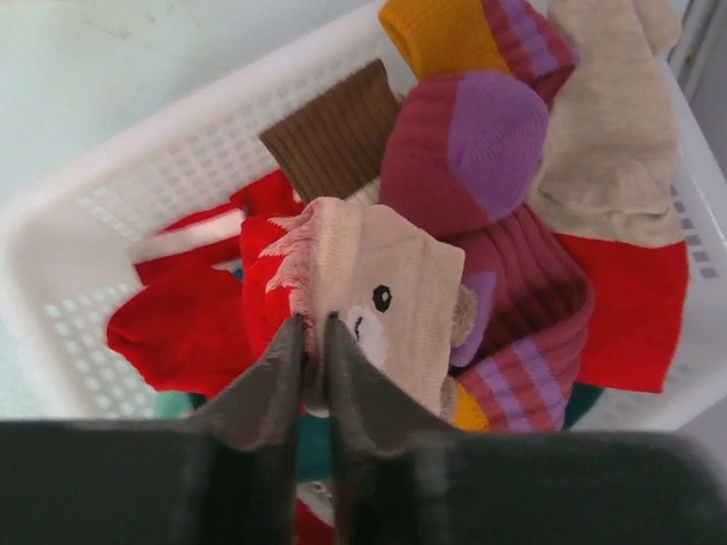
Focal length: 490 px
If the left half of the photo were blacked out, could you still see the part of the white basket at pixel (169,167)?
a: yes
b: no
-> b: no
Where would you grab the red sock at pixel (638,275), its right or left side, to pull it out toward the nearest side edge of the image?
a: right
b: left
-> a: right
